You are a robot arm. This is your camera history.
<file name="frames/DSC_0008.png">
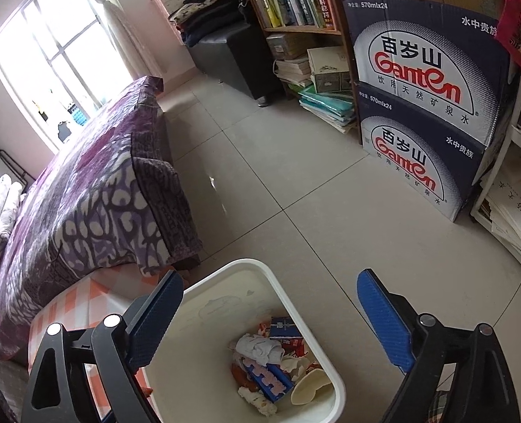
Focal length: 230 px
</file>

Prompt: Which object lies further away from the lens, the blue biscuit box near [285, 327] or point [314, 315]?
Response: point [314, 315]

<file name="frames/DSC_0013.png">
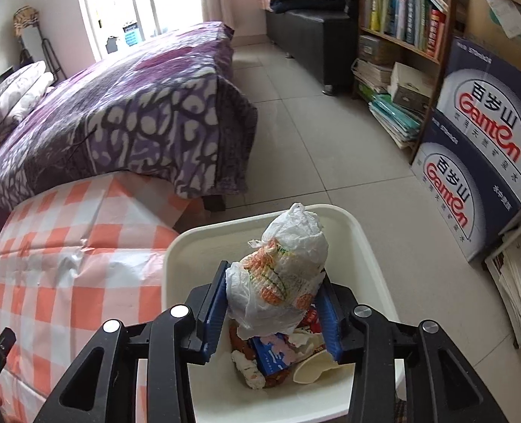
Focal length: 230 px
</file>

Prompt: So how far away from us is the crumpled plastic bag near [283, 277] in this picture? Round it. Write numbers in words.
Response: nine centimetres

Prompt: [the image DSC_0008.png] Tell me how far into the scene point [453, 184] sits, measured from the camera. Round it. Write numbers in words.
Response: thirty-seven centimetres

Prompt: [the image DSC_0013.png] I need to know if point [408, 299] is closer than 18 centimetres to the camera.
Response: no

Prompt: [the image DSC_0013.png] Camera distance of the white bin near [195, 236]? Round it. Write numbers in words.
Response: twenty-six centimetres

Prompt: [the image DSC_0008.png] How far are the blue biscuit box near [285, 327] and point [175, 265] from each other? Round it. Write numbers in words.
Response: thirty-four centimetres

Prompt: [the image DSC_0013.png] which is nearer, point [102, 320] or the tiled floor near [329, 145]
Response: point [102, 320]

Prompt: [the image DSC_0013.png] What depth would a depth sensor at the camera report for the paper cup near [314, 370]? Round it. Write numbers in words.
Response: thirty centimetres

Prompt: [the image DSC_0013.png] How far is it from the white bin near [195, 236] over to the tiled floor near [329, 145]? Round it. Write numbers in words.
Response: sixty-two centimetres

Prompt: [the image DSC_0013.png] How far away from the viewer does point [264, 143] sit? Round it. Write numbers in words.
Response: seventy-eight centimetres

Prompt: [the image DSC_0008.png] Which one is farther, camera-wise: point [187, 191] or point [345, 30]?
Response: point [187, 191]

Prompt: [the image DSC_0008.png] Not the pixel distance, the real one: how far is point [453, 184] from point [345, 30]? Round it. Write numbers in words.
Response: forty-three centimetres

